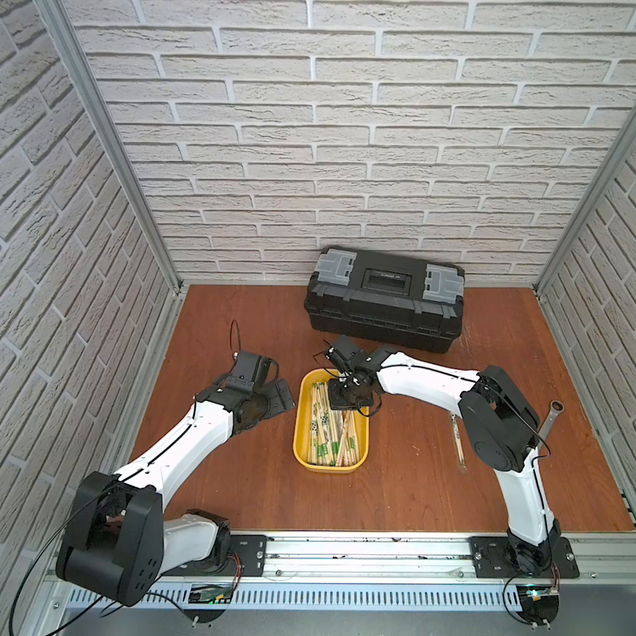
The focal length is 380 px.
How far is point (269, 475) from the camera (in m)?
0.86
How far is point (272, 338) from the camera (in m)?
1.09
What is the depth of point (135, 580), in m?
0.41
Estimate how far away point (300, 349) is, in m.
1.09
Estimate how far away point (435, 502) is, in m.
0.83
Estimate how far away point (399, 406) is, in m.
0.97
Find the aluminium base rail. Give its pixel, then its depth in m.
(224, 585), 0.742 m
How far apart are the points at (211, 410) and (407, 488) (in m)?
0.49
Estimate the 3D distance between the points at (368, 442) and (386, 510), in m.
0.14
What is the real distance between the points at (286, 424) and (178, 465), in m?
0.47
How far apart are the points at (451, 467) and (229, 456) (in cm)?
50.8
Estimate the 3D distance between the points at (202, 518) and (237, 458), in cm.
22.2
